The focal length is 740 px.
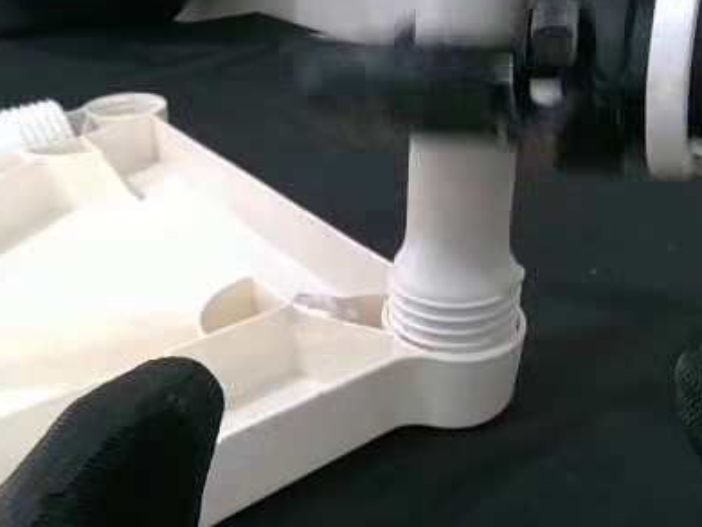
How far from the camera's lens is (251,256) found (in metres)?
0.390

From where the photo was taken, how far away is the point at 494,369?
0.858ft

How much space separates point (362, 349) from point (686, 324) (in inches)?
6.93

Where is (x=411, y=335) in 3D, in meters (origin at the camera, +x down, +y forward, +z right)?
(0.027, 0.259, 0.022)

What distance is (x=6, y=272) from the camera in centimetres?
37.7

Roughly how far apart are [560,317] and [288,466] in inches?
6.60

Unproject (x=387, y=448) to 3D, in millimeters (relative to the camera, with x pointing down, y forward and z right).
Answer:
(69, 265, 14)

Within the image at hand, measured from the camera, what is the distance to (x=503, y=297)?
0.254 metres

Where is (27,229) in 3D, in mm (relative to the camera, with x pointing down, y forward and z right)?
(-18, 413, -178)

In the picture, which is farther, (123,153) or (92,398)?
(123,153)

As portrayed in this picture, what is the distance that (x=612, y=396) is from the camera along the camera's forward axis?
0.950 ft

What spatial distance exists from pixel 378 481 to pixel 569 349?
0.118m

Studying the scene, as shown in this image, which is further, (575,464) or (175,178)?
(175,178)

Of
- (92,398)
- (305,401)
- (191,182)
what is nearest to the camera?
(92,398)

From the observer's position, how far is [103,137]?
1.525ft

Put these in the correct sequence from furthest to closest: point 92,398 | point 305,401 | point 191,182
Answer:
point 191,182
point 305,401
point 92,398

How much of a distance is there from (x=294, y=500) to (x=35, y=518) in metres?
0.190

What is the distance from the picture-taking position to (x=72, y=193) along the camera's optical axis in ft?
1.435

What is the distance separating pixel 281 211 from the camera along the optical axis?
376 mm

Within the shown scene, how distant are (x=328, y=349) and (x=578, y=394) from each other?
0.104 meters

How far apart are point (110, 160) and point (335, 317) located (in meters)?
0.239

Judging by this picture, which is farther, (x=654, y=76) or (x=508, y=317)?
(x=508, y=317)

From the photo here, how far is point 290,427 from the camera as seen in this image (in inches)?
9.33
